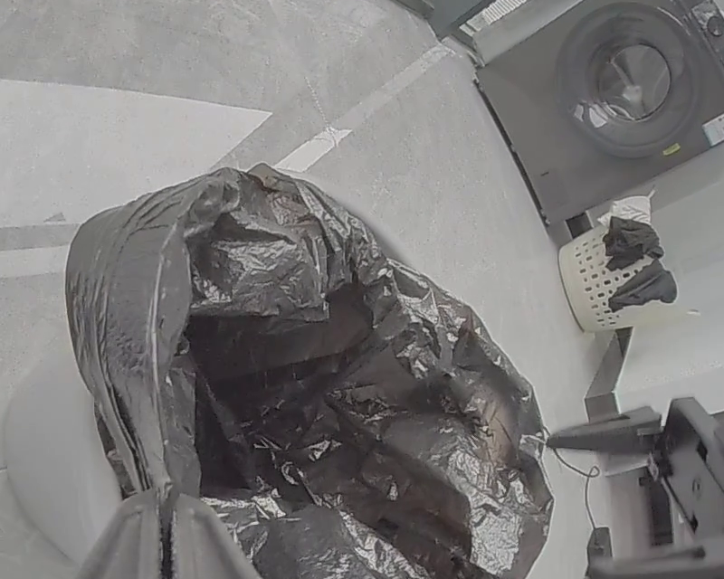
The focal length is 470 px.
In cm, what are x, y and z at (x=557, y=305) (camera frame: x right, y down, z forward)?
(59.1, 5.1, 147.3)

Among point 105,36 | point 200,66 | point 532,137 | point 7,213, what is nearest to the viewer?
point 7,213

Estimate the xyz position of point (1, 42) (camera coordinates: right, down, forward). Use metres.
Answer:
(-0.340, -0.257, 0.333)

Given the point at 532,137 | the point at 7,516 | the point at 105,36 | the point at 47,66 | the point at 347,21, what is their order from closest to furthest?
the point at 7,516, the point at 47,66, the point at 105,36, the point at 347,21, the point at 532,137

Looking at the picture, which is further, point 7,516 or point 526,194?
point 526,194

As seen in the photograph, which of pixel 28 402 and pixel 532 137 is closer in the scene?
pixel 28 402

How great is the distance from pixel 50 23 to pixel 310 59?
49.6cm

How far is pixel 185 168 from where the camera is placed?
1.585ft

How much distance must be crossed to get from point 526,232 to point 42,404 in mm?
1393

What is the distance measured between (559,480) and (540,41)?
1301mm

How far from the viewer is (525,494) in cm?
20.2

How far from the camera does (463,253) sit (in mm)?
1014

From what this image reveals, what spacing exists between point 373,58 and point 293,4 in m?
0.246

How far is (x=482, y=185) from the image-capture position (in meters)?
1.278

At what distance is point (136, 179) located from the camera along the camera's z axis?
42.5cm

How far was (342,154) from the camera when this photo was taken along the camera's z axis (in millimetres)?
760

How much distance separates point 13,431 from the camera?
0.269 metres

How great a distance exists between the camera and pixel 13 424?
0.270m

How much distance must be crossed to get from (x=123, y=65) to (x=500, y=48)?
1.622 metres

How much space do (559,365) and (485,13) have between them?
1.254m

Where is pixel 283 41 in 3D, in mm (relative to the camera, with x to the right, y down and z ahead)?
(-110, -428, 753)

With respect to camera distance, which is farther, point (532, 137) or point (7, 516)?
point (532, 137)

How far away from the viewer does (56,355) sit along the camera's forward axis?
313 millimetres
